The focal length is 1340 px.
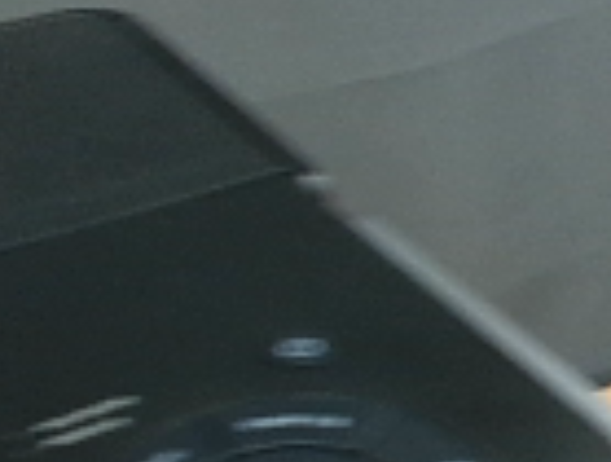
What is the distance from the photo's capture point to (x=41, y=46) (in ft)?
1.209

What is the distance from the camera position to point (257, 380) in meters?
0.228

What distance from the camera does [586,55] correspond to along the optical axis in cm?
67.9

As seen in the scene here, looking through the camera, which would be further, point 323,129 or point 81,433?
point 323,129

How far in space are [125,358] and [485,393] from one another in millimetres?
64

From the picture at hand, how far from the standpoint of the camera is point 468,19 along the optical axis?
638 mm

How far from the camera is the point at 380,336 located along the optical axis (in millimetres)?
237

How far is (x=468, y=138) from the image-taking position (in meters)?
0.659

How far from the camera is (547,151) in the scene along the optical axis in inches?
27.02

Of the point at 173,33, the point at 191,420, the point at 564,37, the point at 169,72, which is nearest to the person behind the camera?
the point at 191,420

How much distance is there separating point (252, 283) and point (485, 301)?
0.455 meters

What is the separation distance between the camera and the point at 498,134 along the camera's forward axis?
2.190 feet

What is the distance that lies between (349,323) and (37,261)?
68mm

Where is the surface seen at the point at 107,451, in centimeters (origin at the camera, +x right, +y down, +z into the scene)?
(-3.1, 3.5, 21.5)

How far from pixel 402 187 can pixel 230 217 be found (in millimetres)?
373

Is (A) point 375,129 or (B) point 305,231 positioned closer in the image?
(B) point 305,231

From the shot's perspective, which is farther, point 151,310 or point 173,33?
point 173,33

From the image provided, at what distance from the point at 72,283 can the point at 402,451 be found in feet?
0.275

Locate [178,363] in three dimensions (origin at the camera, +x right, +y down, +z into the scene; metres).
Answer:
(-0.022, 0.023, 0.235)

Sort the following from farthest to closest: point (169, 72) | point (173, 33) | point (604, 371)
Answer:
point (604, 371), point (173, 33), point (169, 72)

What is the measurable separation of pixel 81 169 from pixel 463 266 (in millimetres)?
399

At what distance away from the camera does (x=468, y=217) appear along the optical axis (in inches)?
26.50

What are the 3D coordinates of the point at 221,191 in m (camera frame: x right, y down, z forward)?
(-0.018, -0.008, 0.291)
